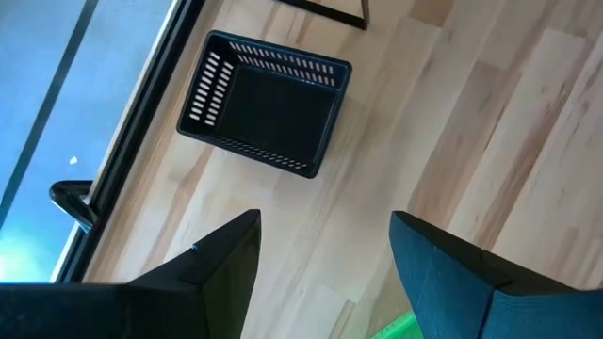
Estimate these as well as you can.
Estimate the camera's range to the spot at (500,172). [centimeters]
29.7 cm from the camera.
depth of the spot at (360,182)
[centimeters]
32.6 cm.
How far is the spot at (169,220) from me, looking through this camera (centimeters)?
I'd say 37.4 cm.
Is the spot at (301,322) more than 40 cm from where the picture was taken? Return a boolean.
False
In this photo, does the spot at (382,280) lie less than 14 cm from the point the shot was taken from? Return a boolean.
False
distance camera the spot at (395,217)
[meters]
0.104 m, roughly.
